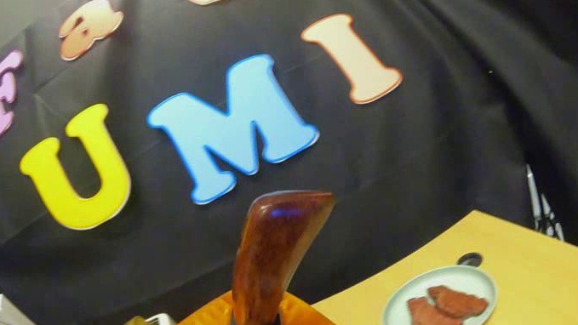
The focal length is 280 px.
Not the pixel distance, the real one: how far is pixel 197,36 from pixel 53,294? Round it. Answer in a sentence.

The estimated distance from pixel 53,294 to pixel 197,36 is 0.99 m.

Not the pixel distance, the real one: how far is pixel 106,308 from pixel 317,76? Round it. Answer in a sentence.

The estimated distance from pixel 317,76 to pixel 106,308 is 0.92 m.

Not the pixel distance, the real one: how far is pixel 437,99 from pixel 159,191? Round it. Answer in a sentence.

The estimated distance from pixel 159,191 to pixel 437,99 is 0.77 m.

